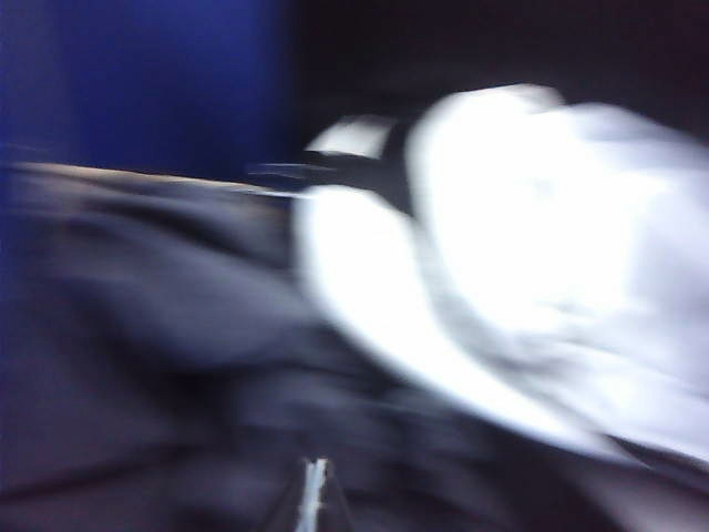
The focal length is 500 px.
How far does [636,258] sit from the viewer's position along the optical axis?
329 millimetres

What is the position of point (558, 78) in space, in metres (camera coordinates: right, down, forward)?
(0.176, -0.171, 0.457)

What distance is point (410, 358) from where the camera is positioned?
277 millimetres

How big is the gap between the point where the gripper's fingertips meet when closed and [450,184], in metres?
0.267

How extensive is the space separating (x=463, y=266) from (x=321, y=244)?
87mm

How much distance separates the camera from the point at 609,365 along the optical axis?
0.299m

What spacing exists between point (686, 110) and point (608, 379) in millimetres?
316

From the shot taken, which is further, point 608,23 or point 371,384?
point 608,23

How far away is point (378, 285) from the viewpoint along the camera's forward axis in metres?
0.291

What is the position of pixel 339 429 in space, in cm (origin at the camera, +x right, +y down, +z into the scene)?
(-1.2, 7.9, 24.4)

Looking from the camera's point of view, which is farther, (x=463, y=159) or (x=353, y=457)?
(x=463, y=159)

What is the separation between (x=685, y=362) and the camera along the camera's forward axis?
0.996 feet

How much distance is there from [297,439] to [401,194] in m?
0.172

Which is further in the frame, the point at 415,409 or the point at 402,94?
the point at 402,94

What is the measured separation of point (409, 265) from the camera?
11.80 inches

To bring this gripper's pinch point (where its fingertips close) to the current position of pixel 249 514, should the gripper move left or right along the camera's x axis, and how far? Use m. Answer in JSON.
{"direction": "left", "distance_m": 0.039}

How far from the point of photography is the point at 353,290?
11.33 inches

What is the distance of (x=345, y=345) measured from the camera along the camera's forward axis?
0.856ft

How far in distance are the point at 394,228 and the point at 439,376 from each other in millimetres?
94

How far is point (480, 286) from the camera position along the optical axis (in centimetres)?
30.3

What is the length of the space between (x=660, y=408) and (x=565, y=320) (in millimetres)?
70

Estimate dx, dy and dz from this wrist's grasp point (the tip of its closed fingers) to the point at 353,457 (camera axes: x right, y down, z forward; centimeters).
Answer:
(0.4, 5.5, 15.2)

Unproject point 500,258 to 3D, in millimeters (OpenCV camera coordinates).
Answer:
(85, -5, 314)

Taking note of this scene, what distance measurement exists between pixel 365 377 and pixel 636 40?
39.5 cm

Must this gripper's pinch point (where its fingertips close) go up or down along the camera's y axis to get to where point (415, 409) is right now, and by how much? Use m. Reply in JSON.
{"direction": "down", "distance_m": 0.040}
